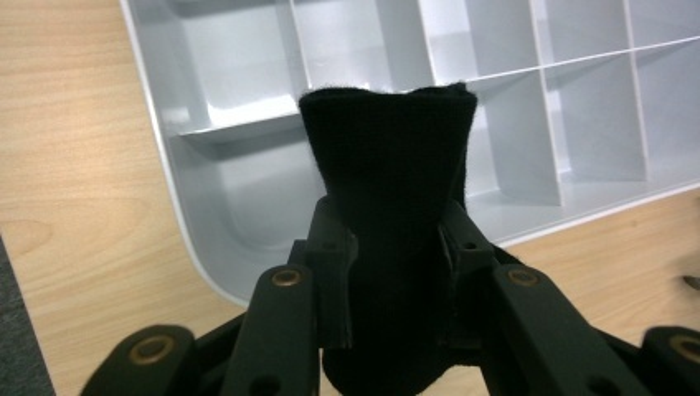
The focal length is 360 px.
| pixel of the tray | [198, 205] |
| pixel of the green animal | no green animal in view |
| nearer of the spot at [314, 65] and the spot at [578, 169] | the spot at [314, 65] |
